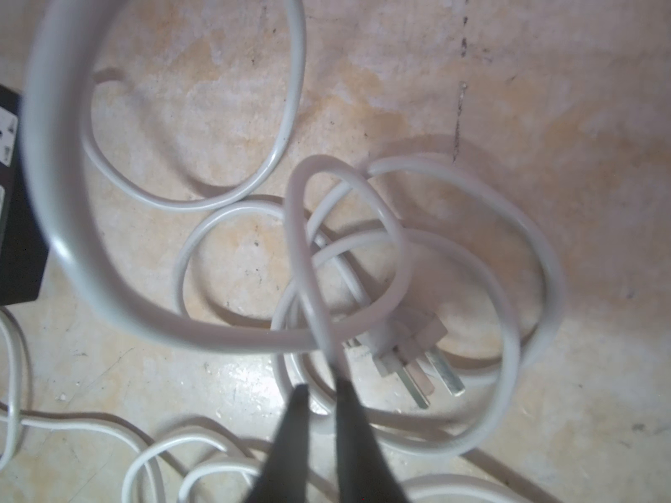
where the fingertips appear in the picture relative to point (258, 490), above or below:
above
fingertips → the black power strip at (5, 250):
276 millimeters
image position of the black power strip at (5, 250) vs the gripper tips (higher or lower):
higher
